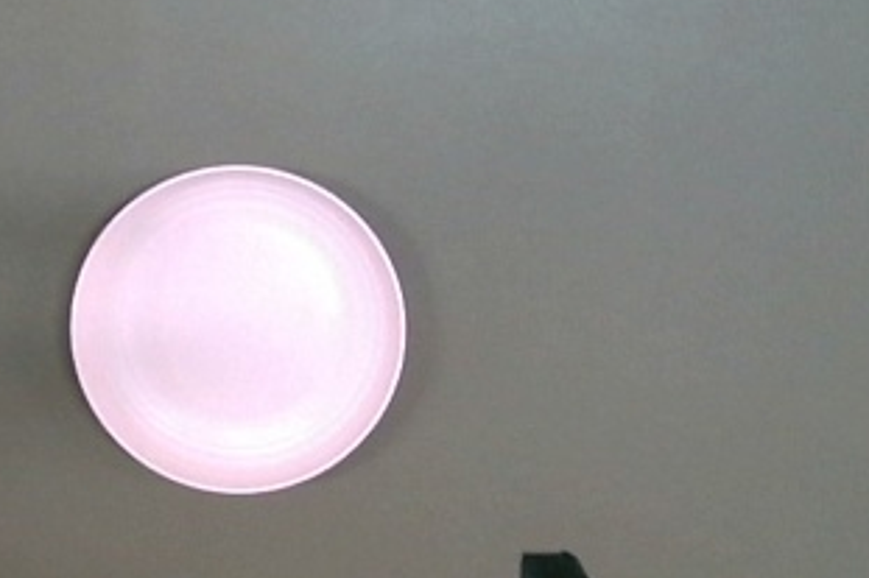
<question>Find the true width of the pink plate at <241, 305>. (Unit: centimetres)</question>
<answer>19.6 cm</answer>
